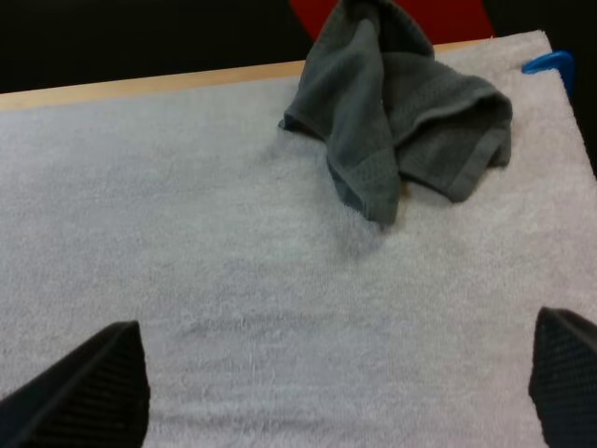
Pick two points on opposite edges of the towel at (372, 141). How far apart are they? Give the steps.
True size ≈ 17.4 cm
Edge pixels: (334, 187), (440, 62)
Size in the image = √((440 - 334)² + (187 - 62)²) = 164 px
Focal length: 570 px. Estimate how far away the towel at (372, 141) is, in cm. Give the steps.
Distance = focal length × true size / size in the image = 570 × 17.4 / 164 = 60.5 cm
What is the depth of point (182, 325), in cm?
48.1
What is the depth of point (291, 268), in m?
0.503
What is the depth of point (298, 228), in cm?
53.5
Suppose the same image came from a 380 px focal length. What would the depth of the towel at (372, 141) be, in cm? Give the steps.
Distance = focal length × true size / size in the image = 380 × 17.4 / 164 = 40.3 cm
